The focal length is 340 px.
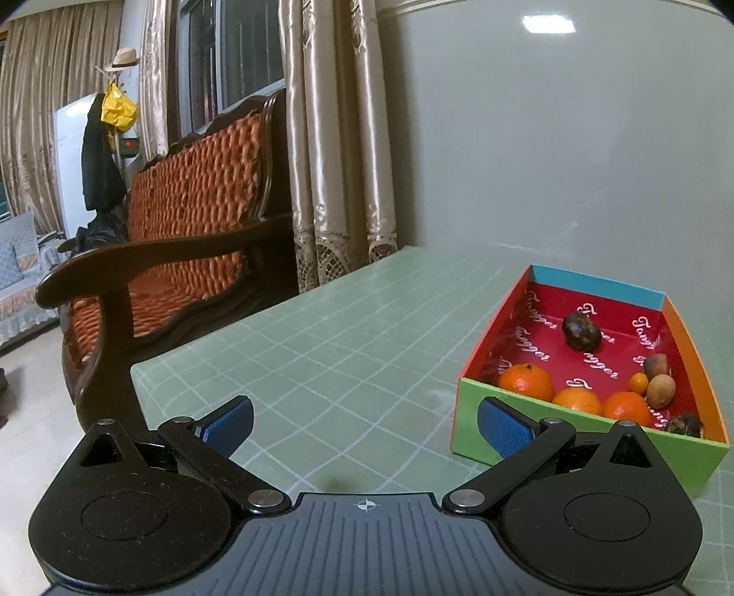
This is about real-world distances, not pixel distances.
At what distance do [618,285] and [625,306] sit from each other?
0.024 metres

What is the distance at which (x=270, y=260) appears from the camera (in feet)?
2.517

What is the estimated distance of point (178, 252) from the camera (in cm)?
54.8

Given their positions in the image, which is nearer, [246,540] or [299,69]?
[246,540]

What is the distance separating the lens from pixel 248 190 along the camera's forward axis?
0.741 meters

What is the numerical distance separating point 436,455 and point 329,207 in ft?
1.769

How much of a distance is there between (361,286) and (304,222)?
26.5cm

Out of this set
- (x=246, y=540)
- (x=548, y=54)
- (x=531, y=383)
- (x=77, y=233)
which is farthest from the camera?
(x=77, y=233)

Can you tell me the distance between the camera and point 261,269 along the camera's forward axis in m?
0.771

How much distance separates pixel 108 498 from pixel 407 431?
0.192 meters

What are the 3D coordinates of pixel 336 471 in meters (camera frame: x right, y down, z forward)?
(-0.017, 0.092, 0.188)

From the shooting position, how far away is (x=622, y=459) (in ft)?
0.240

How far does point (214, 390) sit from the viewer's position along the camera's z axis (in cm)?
26.4

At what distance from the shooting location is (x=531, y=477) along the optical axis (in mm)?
67

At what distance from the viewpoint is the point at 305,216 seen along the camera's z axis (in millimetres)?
655

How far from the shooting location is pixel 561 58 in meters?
0.379

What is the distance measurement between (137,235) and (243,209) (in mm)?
1134

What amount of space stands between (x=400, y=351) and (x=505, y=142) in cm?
45.4

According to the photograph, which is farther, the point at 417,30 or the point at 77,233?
the point at 77,233

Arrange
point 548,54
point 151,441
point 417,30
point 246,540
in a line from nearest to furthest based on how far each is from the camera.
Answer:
point 246,540 → point 151,441 → point 548,54 → point 417,30

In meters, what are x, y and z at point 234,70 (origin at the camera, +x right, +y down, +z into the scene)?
(-0.564, -1.059, 1.116)

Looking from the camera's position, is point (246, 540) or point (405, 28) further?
point (405, 28)

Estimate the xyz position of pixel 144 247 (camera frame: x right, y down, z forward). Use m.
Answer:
(-0.378, -0.117, 0.491)
